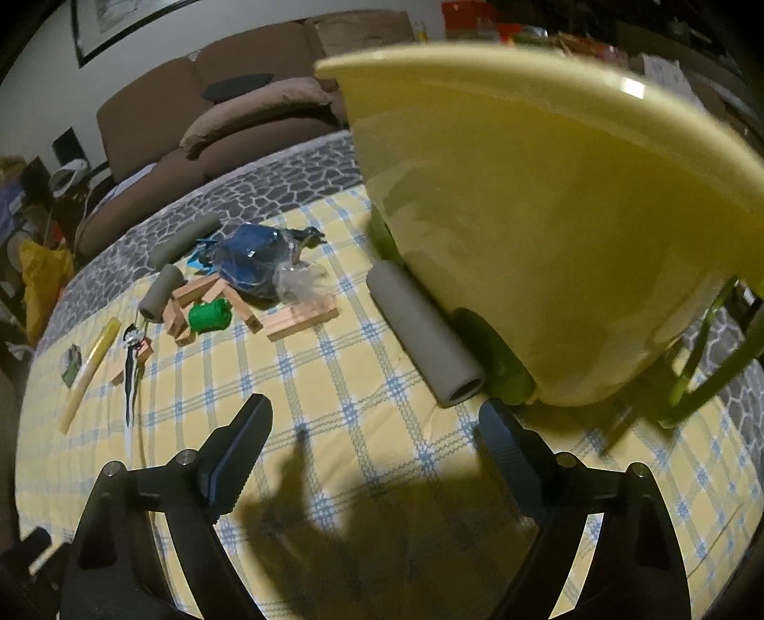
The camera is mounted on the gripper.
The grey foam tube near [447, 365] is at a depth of 14 cm.
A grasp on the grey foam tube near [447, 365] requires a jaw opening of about 3 cm.
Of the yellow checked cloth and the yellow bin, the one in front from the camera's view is the yellow bin.
